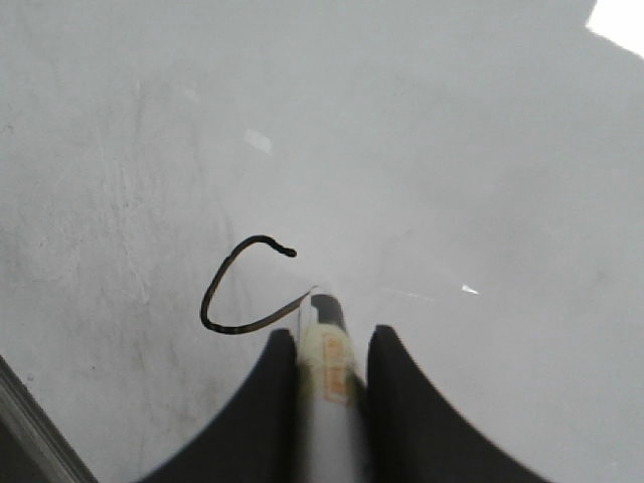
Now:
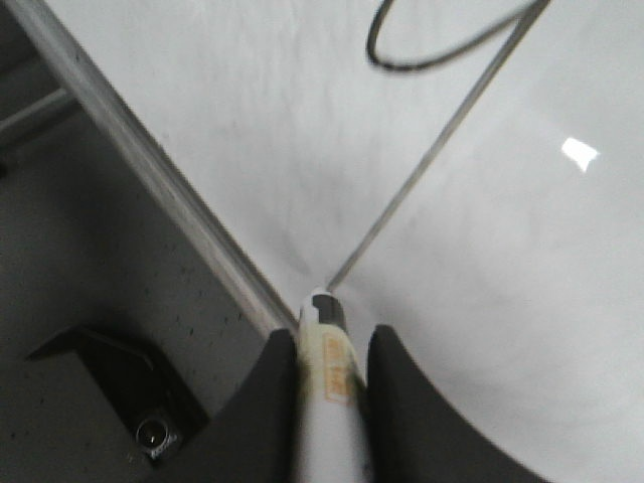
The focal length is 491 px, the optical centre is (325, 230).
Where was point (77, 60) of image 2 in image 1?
out of view
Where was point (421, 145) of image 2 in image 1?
hidden
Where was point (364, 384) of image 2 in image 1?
on the gripper
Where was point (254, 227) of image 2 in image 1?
[111, 463]
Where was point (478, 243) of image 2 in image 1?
hidden
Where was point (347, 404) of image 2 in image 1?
moved
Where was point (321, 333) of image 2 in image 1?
moved
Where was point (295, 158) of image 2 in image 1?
[147, 397]
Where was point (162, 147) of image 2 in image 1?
[26, 388]
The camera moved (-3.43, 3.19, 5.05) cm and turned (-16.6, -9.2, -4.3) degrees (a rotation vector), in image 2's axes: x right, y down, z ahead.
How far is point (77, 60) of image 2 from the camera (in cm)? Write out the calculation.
Same point in image 1: out of view, so can't triangulate
Estimated depth ≈ 25.3 cm
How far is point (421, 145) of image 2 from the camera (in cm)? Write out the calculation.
Same point in image 1: hidden, so can't triangulate
Estimated depth ≈ 17.6 cm
